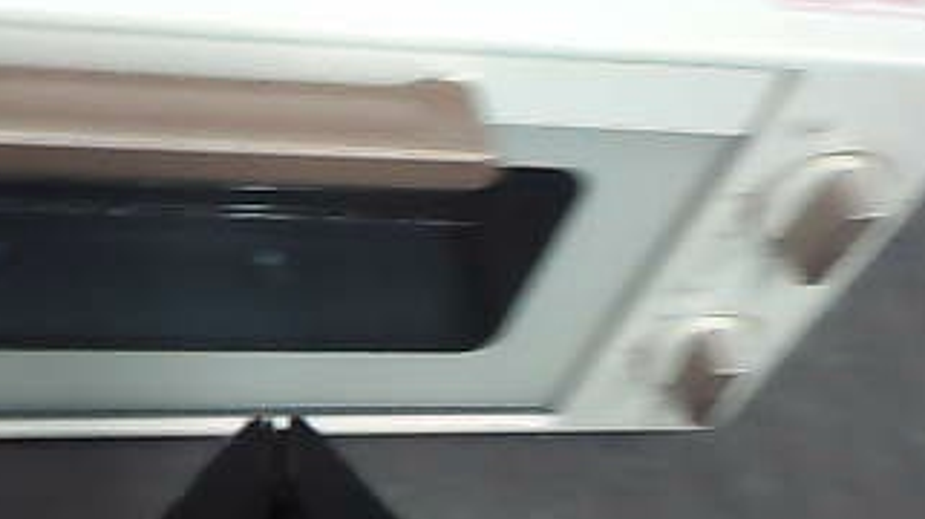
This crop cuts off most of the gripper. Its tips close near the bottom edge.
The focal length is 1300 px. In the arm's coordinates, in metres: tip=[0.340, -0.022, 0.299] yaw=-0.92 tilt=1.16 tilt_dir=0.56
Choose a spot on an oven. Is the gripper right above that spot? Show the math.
Oven: pixel (200, 24)
Where the gripper would land: below the image
Offset right in the image ≈ -0.004 m
Offset up in the image ≈ 0.170 m
Image right, in the arm's axes = (cos(yaw), sin(yaw)) = (cos(-0.92), sin(-0.92)) = (0.606, -0.796)
Image up, in the arm's axes = (-sin(yaw), cos(yaw)) = (0.796, 0.606)
Move = offset right × image right + offset up × image up = -0.004 × (0.606, -0.796) + 0.170 × (0.796, 0.606) = (0.133, 0.106) m
Target = tip + move = (0.340, -0.022) + (0.133, 0.106) = (0.473, 0.084) m
Length of the move = √(0.133² + 0.106²) = 0.170 m
Lined up (within 0.02 m)? 0.170 ≥ 0.02, so no
